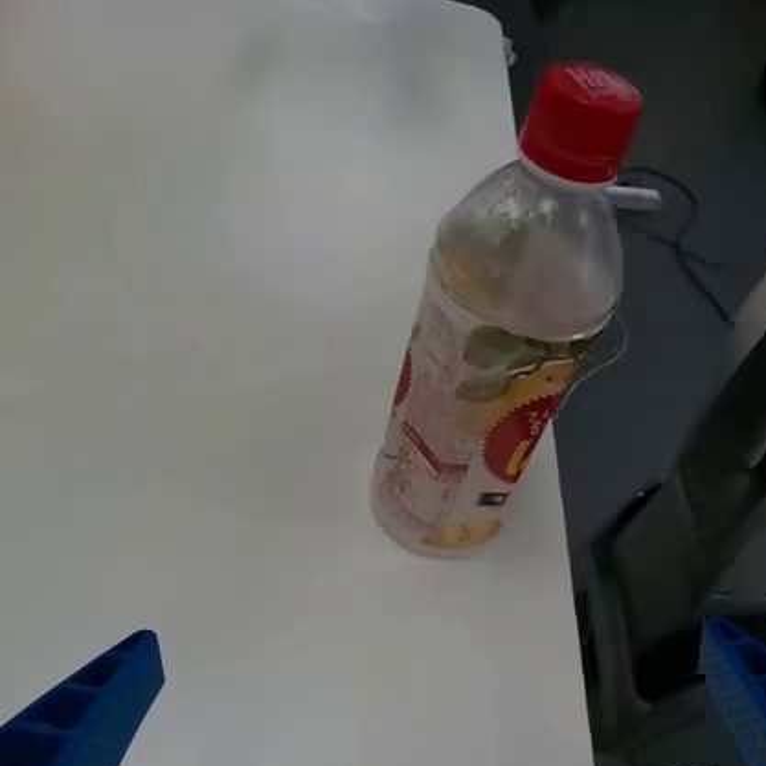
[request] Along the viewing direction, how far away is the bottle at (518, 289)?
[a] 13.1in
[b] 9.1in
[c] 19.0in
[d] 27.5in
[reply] [b] 9.1in
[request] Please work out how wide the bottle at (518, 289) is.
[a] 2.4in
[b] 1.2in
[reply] [a] 2.4in
